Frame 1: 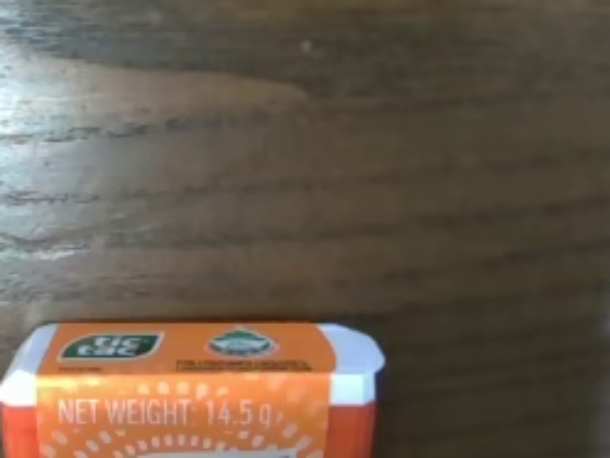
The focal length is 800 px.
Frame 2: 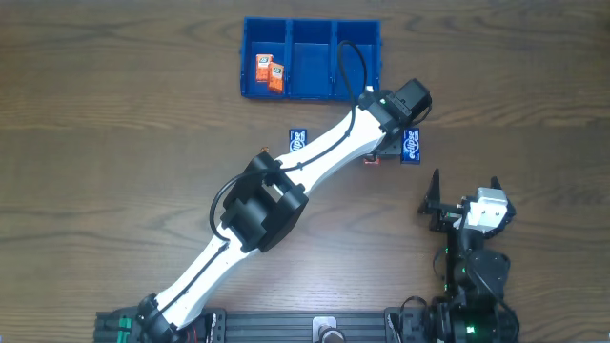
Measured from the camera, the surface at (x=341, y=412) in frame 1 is eight centimetres away.
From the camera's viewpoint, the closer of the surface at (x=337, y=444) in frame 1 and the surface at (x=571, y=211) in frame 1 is the surface at (x=337, y=444) in frame 1.
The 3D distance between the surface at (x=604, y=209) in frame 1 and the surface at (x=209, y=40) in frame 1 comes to five centimetres.
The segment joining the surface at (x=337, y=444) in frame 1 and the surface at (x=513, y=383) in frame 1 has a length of four centimetres.
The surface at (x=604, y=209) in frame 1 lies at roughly ten centimetres from the camera.
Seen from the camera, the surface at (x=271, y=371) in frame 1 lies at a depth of eight centimetres.
